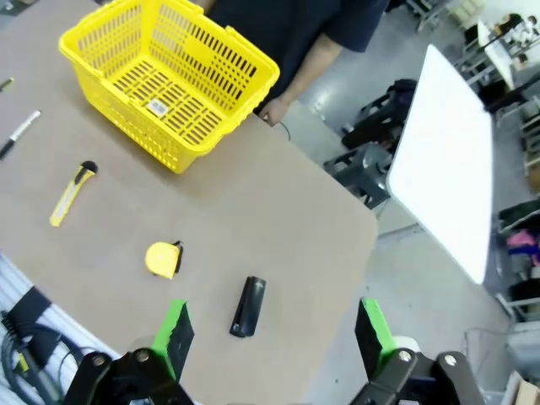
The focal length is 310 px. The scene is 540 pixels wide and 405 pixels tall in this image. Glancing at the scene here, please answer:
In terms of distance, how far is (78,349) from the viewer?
0.531 meters

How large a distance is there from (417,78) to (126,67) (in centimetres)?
333.2

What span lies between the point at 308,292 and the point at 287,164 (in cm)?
29.7

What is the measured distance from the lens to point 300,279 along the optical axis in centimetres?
64.3

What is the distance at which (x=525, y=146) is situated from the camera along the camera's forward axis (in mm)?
4081

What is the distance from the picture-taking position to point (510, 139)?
393.3 cm

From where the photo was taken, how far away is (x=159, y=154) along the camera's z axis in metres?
0.544

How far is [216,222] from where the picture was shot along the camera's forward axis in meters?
0.603

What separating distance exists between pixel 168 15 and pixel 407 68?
3.209 m

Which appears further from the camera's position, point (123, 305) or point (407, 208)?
point (407, 208)

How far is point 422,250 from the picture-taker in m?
2.279

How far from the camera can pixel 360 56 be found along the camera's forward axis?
8.552ft

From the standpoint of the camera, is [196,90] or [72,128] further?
[196,90]

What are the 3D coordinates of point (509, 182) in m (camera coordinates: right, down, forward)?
(3.365, -0.371, 3.364)

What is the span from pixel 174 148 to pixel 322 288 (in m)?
0.432

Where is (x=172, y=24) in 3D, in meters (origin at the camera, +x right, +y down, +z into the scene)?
(-0.205, -0.388, 0.538)

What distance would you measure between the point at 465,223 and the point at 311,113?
1.401 m

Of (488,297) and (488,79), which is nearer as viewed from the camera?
(488,297)

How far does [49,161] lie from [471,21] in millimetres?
6309

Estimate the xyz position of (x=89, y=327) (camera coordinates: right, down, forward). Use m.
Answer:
(-0.322, 0.211, 0.448)

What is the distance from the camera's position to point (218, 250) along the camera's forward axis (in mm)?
589

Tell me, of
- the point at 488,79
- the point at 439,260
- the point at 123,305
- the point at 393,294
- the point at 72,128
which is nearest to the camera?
the point at 123,305

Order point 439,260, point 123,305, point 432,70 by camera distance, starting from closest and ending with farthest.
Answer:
point 123,305 → point 432,70 → point 439,260
